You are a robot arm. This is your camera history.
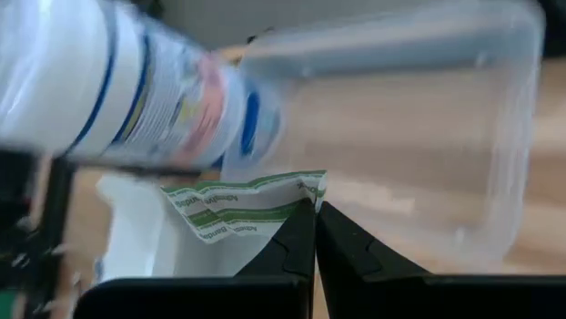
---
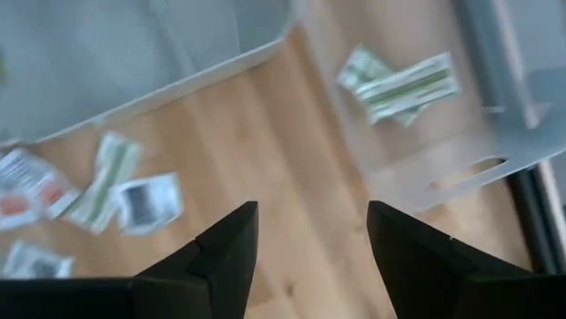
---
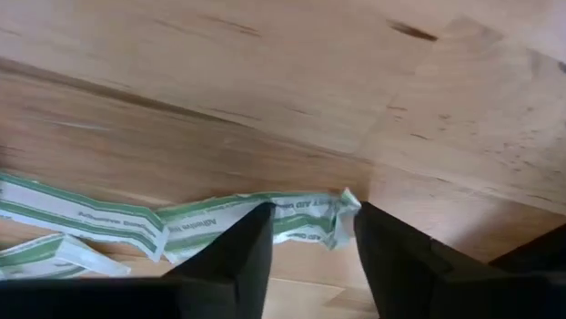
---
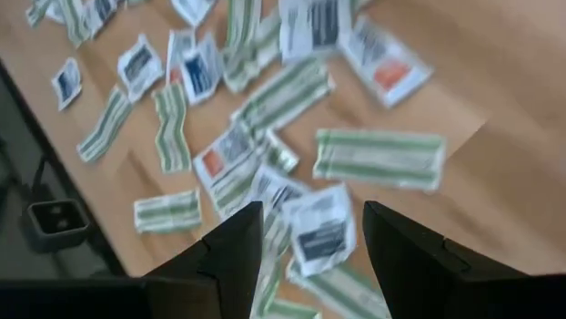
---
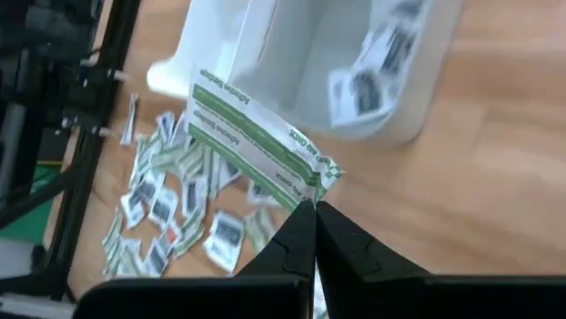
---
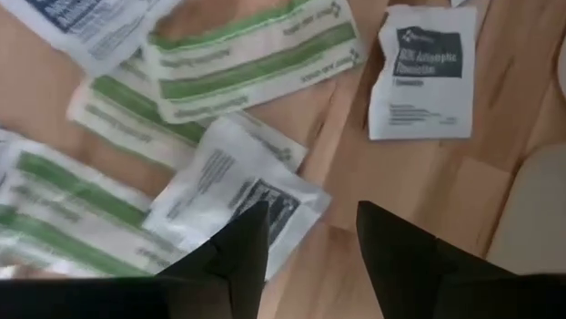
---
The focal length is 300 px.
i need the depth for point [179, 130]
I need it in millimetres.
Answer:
111
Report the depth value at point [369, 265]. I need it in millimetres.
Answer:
94
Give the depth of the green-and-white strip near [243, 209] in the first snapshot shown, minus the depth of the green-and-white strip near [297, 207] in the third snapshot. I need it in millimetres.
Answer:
43
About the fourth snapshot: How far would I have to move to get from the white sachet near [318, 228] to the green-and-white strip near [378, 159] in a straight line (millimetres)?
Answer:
65
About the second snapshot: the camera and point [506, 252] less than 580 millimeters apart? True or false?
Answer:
True
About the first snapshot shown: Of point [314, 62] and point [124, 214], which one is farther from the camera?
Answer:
point [124, 214]
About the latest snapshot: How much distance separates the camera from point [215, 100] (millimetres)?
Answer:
113
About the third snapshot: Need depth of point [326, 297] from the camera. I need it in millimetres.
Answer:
159
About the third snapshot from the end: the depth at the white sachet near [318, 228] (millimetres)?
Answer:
213
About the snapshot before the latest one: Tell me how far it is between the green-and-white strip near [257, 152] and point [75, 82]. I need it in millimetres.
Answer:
546
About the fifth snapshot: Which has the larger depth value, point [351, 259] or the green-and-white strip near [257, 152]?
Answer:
green-and-white strip near [257, 152]
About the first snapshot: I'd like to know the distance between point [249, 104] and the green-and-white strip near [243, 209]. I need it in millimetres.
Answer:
139
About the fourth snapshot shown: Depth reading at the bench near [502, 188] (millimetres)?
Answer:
167
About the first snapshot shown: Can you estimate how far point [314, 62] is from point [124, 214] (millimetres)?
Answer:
310
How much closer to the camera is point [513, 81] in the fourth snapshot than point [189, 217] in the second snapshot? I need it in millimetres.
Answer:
104
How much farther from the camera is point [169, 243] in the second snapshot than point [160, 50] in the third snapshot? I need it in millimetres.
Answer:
212
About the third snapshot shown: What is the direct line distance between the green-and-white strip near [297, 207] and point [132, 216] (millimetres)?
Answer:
57
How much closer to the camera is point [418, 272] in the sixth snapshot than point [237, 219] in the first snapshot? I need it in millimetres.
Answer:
83
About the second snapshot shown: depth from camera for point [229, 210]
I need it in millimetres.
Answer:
270
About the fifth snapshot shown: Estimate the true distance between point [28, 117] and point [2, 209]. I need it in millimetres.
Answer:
370
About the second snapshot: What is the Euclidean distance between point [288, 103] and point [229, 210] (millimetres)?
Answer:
110
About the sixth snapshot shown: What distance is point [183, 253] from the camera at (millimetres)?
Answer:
115
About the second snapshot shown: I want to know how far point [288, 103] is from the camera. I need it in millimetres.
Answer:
257
